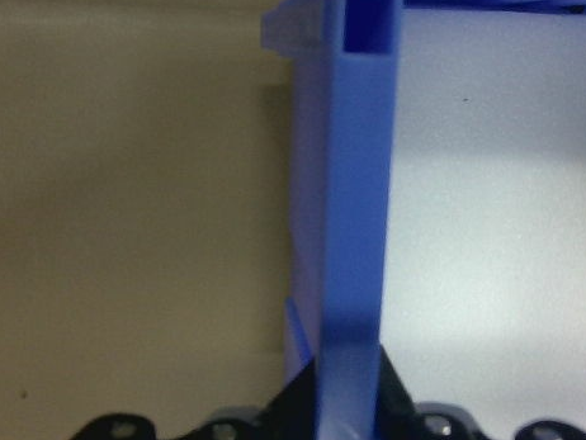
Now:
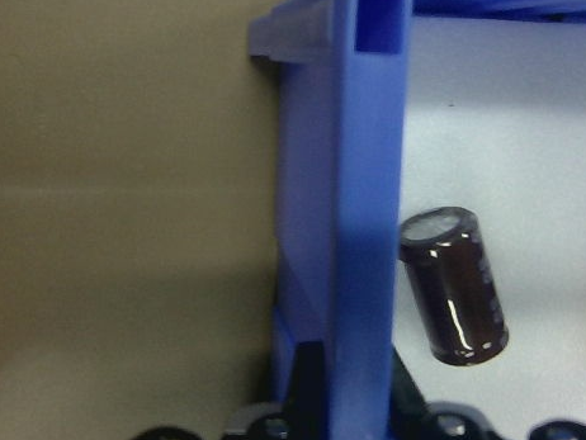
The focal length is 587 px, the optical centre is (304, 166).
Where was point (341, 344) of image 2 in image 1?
moved
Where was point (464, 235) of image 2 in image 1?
moved
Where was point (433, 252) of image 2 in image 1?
moved
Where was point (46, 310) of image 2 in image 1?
[134, 127]
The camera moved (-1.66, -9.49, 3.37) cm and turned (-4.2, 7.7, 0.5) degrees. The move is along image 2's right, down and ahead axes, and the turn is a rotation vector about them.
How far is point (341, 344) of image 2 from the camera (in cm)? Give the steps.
Match in image 1: it moved, so can't triangulate
Depth by eye ≈ 11.5 cm
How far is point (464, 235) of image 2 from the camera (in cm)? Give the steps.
Match in image 1: it moved, so can't triangulate
Depth by eye ≈ 21.6 cm
